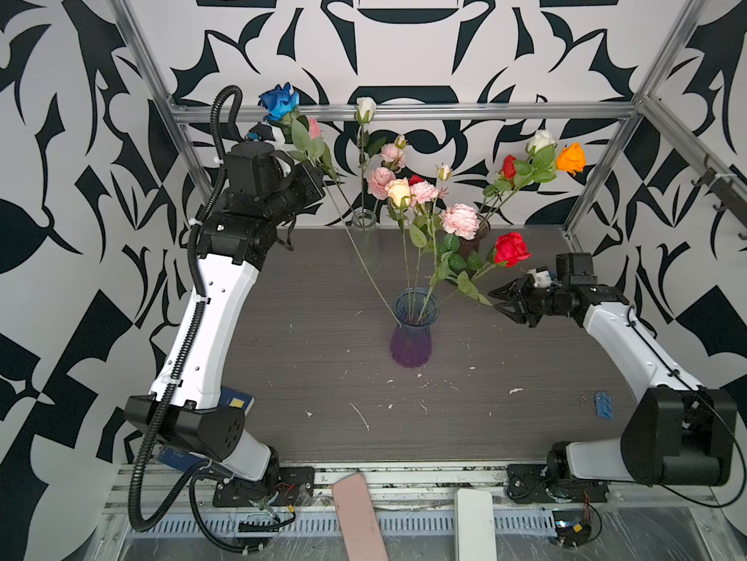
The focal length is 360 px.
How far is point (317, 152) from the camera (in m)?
0.68
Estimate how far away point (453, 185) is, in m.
1.16
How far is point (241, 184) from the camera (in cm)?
48.6
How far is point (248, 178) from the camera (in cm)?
47.7
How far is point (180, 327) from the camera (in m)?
0.43
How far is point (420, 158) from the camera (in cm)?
107.6
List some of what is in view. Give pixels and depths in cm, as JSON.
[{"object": "clear glass vase", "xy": [365, 238], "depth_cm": 104.7}]
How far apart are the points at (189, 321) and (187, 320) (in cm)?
0.3
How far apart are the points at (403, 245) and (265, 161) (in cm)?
34.4
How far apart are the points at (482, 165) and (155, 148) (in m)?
0.89
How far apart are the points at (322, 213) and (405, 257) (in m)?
0.56
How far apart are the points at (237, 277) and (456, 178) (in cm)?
86.2
